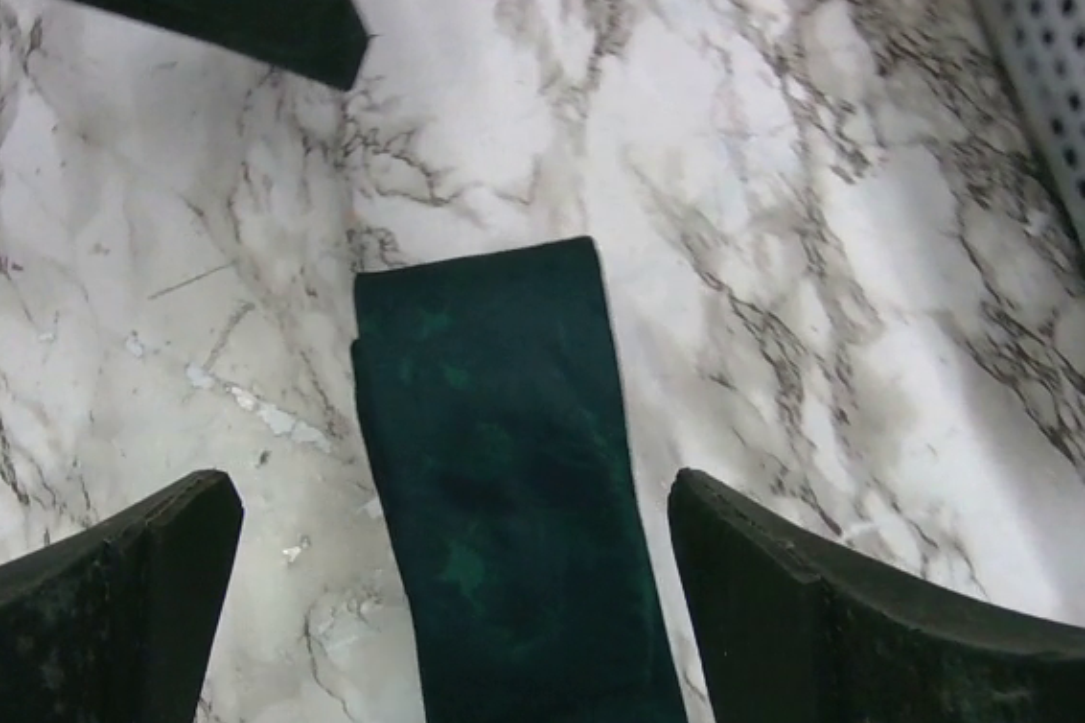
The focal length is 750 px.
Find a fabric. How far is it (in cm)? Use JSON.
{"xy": [491, 407], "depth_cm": 17.3}
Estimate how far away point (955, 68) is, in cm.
24.7
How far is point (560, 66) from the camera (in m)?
0.256
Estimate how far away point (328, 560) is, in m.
0.222
